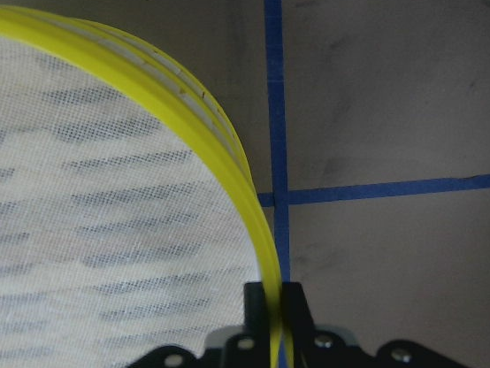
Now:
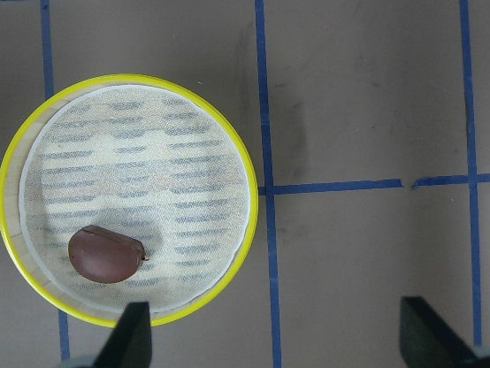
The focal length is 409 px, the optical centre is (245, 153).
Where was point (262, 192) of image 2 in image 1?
[268, 203]
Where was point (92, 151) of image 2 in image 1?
out of view
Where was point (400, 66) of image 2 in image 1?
out of view
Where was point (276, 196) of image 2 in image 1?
[292, 208]
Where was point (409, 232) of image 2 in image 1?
out of view
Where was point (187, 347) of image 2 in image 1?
out of view
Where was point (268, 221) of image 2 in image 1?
[278, 246]
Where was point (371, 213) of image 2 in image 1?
[449, 229]
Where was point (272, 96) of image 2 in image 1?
[291, 27]
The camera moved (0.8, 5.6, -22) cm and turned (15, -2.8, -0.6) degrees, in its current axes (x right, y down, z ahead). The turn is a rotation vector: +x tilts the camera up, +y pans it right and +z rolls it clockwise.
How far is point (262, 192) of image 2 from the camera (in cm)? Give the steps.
Same point in image 1: (268, 203)
Lens distortion: small
Without the rotation = (268, 203) rotated by (-15, 2.8, 0.6) degrees = (289, 319)
Shift in y = 319 - 192 = 127 px
Pixels from centre = 319 - 153 = 166 px
Depth = (focal length * move down - pixels from centre * move ahead) / shift = (409 * 5.6 - 166 * (-22)) / 127 = (2290.4 - (-3652)) / 127 = 5942.4 / 127 = 46.8 cm
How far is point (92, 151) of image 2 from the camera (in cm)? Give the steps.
Same point in image 1: out of view, so can't triangulate
Depth by eye ~ 38.8 cm
